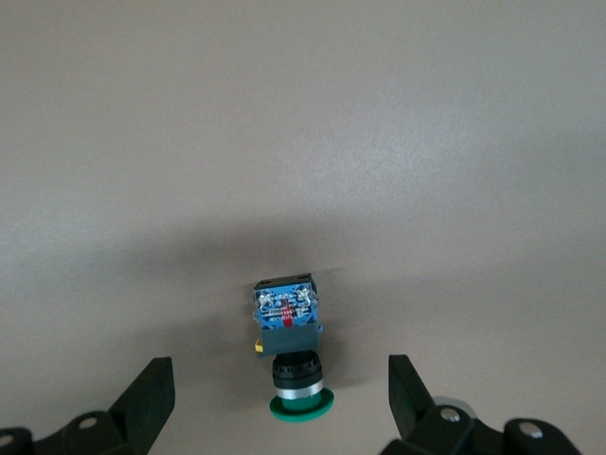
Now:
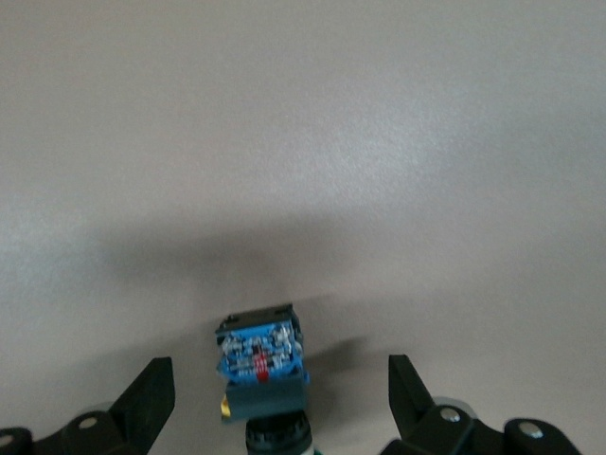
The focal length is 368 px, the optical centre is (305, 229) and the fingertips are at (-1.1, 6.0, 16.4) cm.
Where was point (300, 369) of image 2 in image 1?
[316, 320]
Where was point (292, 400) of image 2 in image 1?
[309, 342]
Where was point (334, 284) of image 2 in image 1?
[345, 261]
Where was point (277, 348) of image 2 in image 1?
[299, 302]
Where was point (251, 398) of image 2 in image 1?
[279, 339]
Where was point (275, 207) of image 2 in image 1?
[299, 198]
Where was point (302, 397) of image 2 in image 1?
[316, 341]
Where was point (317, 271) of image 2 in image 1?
[331, 249]
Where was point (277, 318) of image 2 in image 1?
[300, 281]
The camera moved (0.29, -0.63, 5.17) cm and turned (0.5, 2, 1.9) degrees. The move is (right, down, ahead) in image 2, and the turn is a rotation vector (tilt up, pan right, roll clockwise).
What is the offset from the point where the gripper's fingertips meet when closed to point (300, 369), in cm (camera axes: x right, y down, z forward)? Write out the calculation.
In image 1: (316, 320)
Lens distortion: small
Corrected for the turn = (316, 320) rotated by (-0.5, -2, -1.9) degrees = (306, 323)
Parallax in y = 323 − 369 = -46 px
Pixels from centre = 323 − 229 = 94 px
Depth = (focal length × move down − pixels from centre × move ahead) / parallax = (368 × (-0.63) − 94 × 5.17) / (-46) = (-231.84 − 485.98) / (-46) = -717.82 / (-46) = 15.6 cm
Right of the camera = (x − centre x) × depth / focal length = (300 − 305) × 15.6 / 368 = -0.2 cm
Down from the camera = (y − centre y) × depth / focal length = (369 − 229) × 15.6 / 368 = 5.9 cm
From the fingertips = (right, down, depth) − fingertips = (-0.2, 5.9, 15.6) − (-1.1, 6.0, 16.4) = (0.9, -0.1, -0.8) cm
Between the fingers? yes
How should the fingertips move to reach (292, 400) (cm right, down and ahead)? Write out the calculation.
In image 1: (309, 342)
Lens distortion: small
Corrected for the turn = (309, 342) rotated by (-0.5, -2, -1.9) degrees = (300, 346)
Parallax in y = 346 − 400 = -54 px
Pixels from centre = 346 − 229 = 117 px
Depth = (focal length × move down − pixels from centre × move ahead) / parallax = (368 × (-0.63) − 117 × 5.17) / (-54) = (-231.84 − 604.89) / (-54) = -836.73 / (-54) = 15.5 cm
Right of the camera = (x − centre x) × depth / focal length = (292 − 305) × 15.5 / 368 = -0.5 cm
Down from the camera = (y − centre y) × depth / focal length = (400 − 229) × 15.5 / 368 = 7.2 cm
From the fingertips = (right, down, depth) − fingertips = (-0.5, 7.2, 15.5) − (-1.1, 6.0, 16.4) = (0.6, 1.2, -0.9) cm
Between the fingers? maybe
